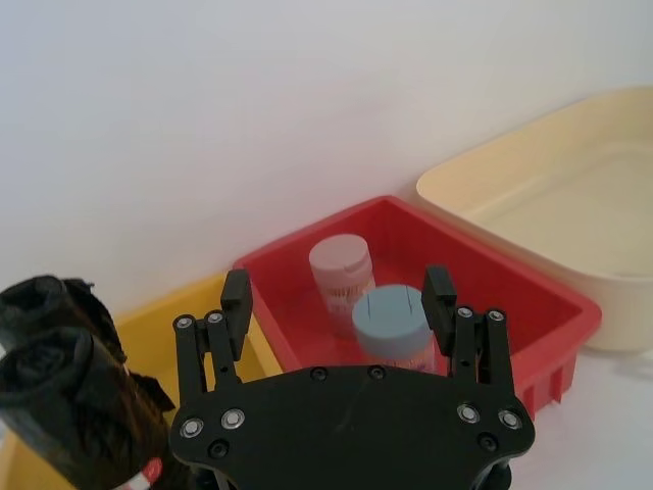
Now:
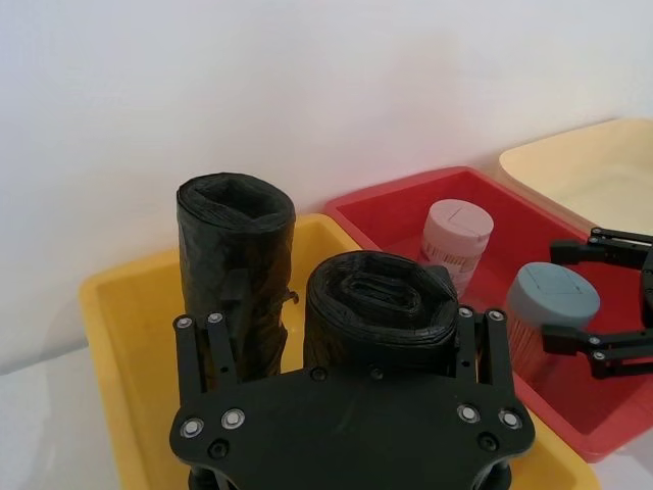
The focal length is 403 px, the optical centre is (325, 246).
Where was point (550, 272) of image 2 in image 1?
[391, 292]
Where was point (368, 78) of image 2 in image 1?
[229, 151]
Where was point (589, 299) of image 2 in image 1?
[416, 315]
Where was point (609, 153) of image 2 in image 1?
[592, 133]
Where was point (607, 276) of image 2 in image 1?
[498, 281]
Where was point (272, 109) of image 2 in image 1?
[143, 201]
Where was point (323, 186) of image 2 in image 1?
[225, 247]
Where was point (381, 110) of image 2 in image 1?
[257, 172]
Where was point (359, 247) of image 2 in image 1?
hidden
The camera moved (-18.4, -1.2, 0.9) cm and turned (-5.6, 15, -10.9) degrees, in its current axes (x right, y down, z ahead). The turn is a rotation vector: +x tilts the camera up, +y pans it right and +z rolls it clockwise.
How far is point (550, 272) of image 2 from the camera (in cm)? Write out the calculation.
In image 1: (391, 292)
Lens distortion: small
Without the rotation = (391, 292) rotated by (5.6, -15, 10.9) degrees = (279, 254)
Disparity in x = 279 - 550 = -271 px
Pixels from centre = 279 - 325 = -46 px
Depth = (focal length · move right - pixels from centre · move ahead) / disparity = (403 · (-18.4) - (-46) · 0.9) / (-271) = (-7415.2 - (-41.4)) / (-271) = -7373.8 / (-271) = 27.2 cm
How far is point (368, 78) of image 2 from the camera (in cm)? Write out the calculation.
In image 1: (229, 151)
Lens distortion: small
Without the rotation = (229, 151) rotated by (5.6, -15, 10.9) degrees = (130, 67)
Disparity in x = 130 - 368 = -238 px
Pixels from centre = 130 - 325 = -195 px
Depth = (focal length · move right - pixels from centre · move ahead) / disparity = (403 · (-18.4) - (-195) · 0.9) / (-238) = (-7415.2 - (-175.5)) / (-238) = -7239.7 / (-238) = 30.4 cm
